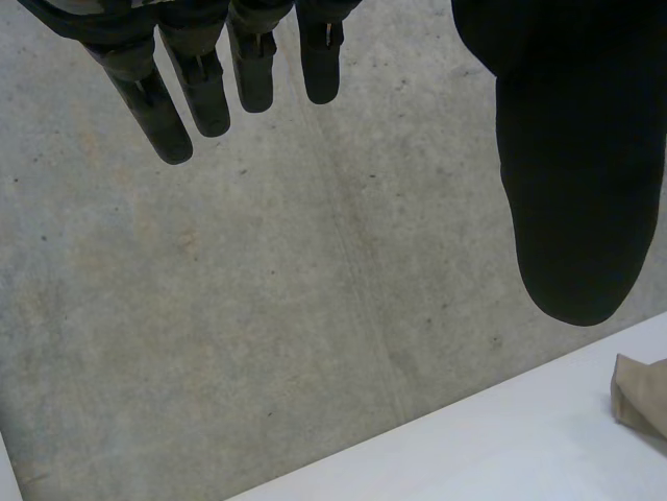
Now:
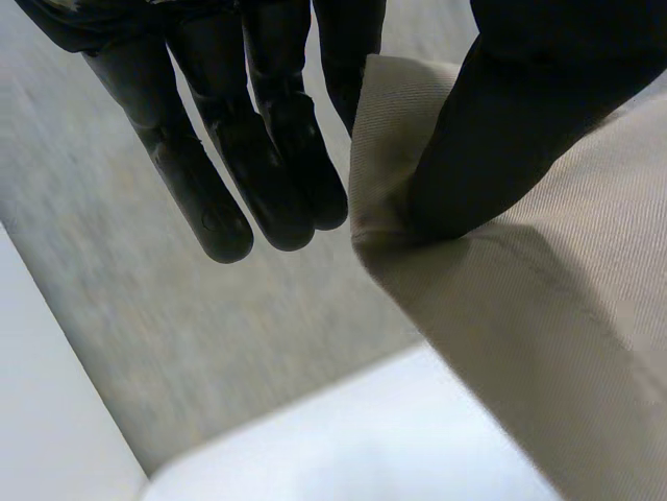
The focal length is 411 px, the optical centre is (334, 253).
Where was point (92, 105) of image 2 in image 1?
[72, 192]
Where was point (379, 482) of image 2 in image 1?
out of view
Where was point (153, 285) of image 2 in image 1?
[99, 366]
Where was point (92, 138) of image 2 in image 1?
[66, 221]
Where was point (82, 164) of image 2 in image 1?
[52, 243]
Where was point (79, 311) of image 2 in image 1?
[15, 387]
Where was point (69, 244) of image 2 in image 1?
[20, 318]
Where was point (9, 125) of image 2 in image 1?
out of view
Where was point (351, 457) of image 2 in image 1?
out of view
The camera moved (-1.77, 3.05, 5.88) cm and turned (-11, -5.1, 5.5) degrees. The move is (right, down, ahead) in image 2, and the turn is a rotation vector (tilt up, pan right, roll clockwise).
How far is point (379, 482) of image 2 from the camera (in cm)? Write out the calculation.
In image 1: out of view, so can't triangulate
Estimated depth ≈ 41.8 cm
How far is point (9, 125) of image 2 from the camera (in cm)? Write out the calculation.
In image 1: out of view, so can't triangulate
Estimated depth ≈ 55.0 cm
